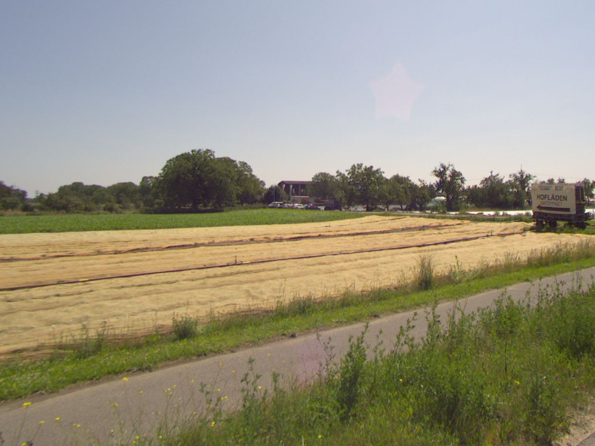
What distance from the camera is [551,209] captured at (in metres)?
34.2

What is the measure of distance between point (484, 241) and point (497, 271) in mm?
14308

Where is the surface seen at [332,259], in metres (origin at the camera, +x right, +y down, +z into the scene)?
(1.43, 1.41, 20.64)

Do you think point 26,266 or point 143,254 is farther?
point 143,254

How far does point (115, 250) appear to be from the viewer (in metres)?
28.9

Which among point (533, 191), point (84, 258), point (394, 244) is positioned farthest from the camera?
point (533, 191)

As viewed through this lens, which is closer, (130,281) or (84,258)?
(130,281)

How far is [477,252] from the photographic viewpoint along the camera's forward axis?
21375 millimetres

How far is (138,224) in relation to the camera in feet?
198

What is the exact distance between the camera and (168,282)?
16.1 metres

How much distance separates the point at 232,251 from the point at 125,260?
5199mm

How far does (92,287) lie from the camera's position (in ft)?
50.0

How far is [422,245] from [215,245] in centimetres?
1212

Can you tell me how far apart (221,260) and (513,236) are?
1812 cm

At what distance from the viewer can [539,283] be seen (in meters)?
11.4

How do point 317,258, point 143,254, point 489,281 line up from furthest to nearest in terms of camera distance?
1. point 143,254
2. point 317,258
3. point 489,281

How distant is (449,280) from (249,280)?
244 inches

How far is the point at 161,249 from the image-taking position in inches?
1127

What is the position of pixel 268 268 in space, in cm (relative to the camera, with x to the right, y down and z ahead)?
(-101, 154, 1853)

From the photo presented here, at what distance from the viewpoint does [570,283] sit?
37.1ft

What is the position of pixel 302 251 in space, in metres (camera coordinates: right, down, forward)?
(0.24, 1.26, 24.17)

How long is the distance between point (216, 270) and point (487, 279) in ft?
30.8

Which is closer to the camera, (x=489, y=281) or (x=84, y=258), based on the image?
(x=489, y=281)
